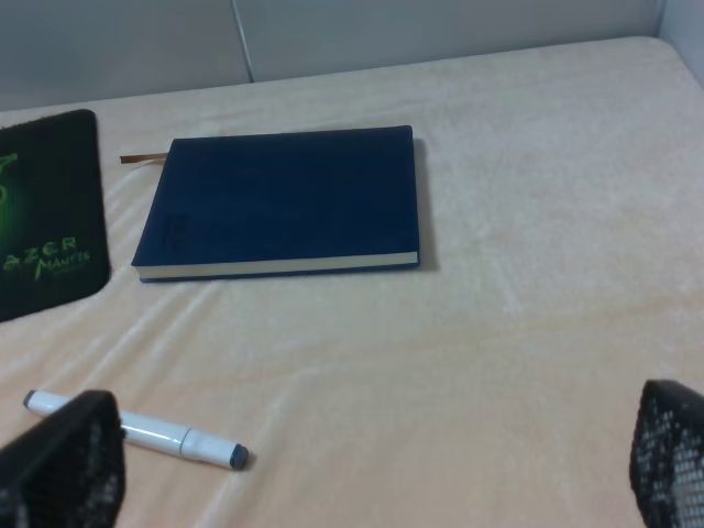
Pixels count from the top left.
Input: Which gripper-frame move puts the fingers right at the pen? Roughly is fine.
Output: 97 mm to the left, 171 mm down and 226 mm forward to reach the pen.
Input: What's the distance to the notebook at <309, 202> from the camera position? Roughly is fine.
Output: Roughly 521 mm from the viewpoint.
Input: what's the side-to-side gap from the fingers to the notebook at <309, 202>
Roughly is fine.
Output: I'd say 25 mm to the left.
